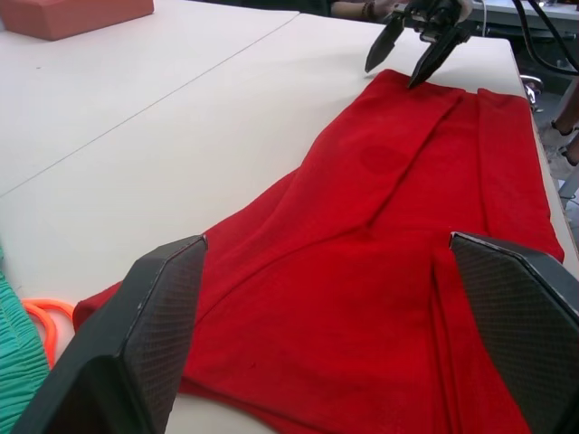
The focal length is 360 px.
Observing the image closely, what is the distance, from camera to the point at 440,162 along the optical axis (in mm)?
310

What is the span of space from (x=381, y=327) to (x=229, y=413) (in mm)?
84

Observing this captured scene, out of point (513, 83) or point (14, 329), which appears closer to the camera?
point (14, 329)

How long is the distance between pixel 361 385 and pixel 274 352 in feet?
0.140

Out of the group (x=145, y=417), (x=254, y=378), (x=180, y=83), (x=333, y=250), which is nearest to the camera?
(x=145, y=417)

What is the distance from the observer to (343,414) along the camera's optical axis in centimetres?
15.0

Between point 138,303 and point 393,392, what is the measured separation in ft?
0.443

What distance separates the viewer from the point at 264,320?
0.608 feet

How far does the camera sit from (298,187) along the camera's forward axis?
0.271 m

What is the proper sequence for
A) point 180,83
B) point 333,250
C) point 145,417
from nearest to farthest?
point 145,417 < point 333,250 < point 180,83

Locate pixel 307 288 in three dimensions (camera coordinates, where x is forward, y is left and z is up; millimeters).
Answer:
(202, -10, -41)

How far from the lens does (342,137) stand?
0.332 meters

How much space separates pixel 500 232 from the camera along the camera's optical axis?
243 millimetres

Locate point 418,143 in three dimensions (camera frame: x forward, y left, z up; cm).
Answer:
(32.7, -11.8, 6.7)

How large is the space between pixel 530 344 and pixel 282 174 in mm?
244

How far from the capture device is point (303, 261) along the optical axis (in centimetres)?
21.8

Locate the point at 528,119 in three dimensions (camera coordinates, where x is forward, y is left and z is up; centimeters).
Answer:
(37.7, -25.4, 10.3)

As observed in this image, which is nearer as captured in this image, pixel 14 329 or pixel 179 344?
pixel 179 344

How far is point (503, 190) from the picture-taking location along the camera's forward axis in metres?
0.284

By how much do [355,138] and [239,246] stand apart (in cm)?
16.7

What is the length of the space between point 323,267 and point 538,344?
152mm

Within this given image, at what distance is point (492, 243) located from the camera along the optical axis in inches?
3.34

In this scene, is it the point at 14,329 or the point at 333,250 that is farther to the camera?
the point at 333,250
